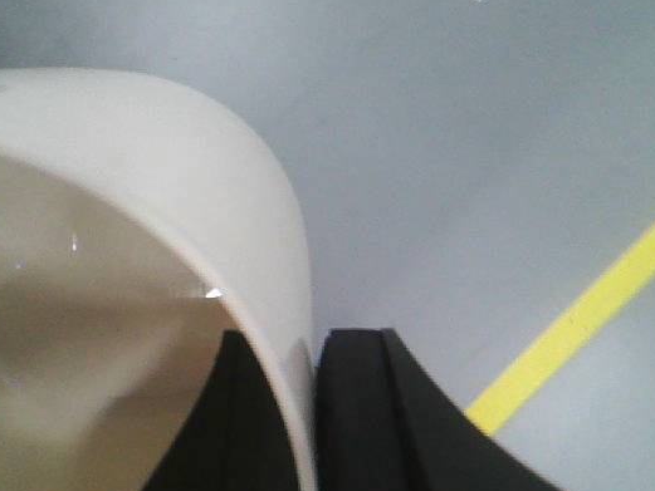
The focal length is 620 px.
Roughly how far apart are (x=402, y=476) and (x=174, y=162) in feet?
0.191

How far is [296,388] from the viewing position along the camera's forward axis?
9.1cm

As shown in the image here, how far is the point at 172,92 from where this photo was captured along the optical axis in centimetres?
14.1

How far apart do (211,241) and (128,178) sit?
15 mm

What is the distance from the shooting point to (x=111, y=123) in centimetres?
10.1

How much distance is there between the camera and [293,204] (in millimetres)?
149

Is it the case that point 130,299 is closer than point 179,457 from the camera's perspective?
No

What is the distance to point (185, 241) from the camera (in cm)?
8.4

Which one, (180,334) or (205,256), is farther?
(180,334)

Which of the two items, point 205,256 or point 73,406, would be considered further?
point 73,406

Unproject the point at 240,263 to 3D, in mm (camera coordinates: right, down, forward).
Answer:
(-13, 3, 96)

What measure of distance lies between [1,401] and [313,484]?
0.383ft

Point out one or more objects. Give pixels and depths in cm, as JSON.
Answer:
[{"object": "white bin", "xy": [133, 177], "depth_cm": 8.8}]

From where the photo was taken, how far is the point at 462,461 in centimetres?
7.5

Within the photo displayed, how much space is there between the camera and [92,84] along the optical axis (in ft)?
0.387

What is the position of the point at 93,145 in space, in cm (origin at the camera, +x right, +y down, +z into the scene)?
(-3.5, -1.5, 9.1)

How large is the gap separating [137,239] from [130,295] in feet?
0.054

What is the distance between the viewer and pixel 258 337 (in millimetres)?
86
